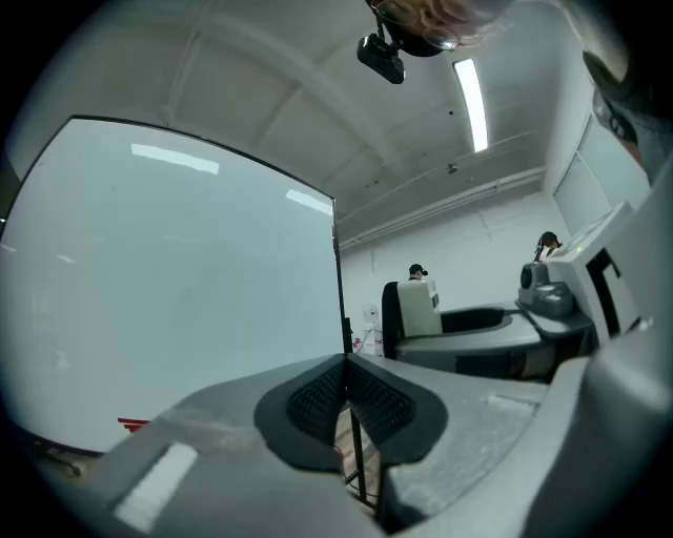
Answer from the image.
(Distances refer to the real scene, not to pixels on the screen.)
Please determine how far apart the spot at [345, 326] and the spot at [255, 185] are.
64.9 centimetres
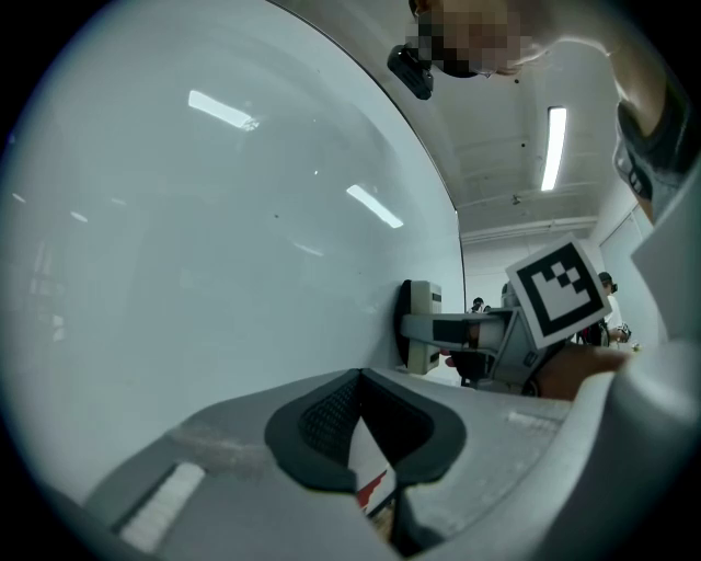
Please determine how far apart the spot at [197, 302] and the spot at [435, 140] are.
301.7 centimetres
